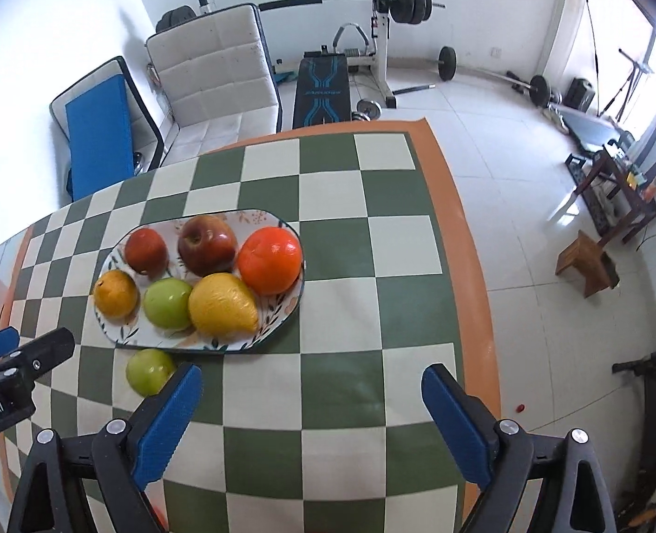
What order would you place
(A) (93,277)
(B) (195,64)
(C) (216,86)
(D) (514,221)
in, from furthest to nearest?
(D) (514,221) → (C) (216,86) → (B) (195,64) → (A) (93,277)

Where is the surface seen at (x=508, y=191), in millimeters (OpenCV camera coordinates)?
(926, -399, 1227)

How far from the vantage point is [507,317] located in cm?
96.5

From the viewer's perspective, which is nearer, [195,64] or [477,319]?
[477,319]

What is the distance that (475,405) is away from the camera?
79 mm

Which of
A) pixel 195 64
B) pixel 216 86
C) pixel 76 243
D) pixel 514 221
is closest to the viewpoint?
pixel 76 243

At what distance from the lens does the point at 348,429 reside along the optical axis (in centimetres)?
23.3

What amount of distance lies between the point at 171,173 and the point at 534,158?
6.182 ft

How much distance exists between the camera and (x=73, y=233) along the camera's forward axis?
14.25 inches

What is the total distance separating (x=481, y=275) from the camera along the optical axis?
284 mm

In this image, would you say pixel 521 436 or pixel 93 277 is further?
pixel 93 277

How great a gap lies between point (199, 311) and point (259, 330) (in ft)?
0.191

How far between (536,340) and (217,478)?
1.199m

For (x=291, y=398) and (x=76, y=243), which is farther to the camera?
(x=76, y=243)

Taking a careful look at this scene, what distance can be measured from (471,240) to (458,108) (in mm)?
1726

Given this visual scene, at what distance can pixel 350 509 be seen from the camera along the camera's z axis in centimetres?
19.7

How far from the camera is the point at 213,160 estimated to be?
1.263ft

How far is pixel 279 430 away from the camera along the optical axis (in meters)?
0.235

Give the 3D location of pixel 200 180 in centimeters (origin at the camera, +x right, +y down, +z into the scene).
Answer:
(-18.0, -12.7, 37.1)

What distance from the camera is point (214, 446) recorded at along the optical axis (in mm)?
228

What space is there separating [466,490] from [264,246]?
12.26 inches

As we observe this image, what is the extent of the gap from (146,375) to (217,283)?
119 mm

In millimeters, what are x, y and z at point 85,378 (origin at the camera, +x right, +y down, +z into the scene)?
(-321, 144, 256)
